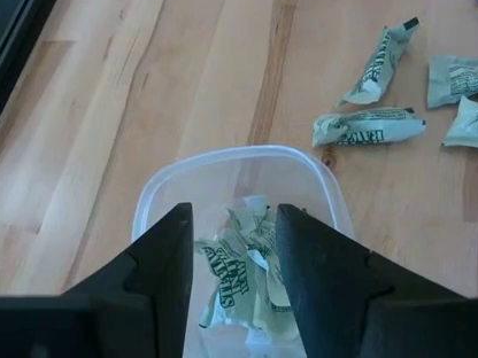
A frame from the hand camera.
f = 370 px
What's the green packet located at column 376, row 126's width? Answer in a sentence.
Answer:
It measures about 1.7 cm.
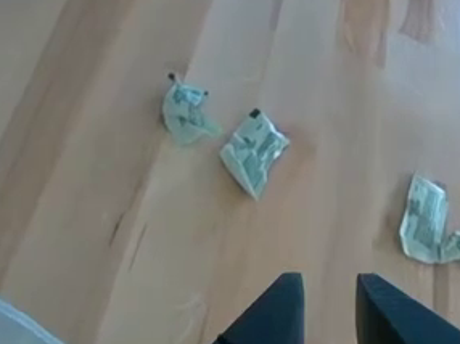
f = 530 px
What's the thin paper packet located at column 250, row 153's width? Answer in a sentence.
Answer:
It measures about 2.8 cm.
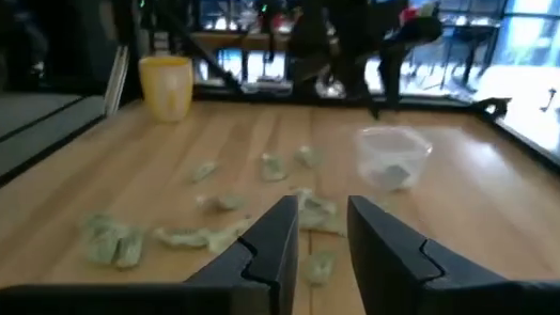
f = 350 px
What's the packet-filled bin located at column 167, row 77's width? Answer in a sentence.
Answer:
It measures about 8.0 cm.
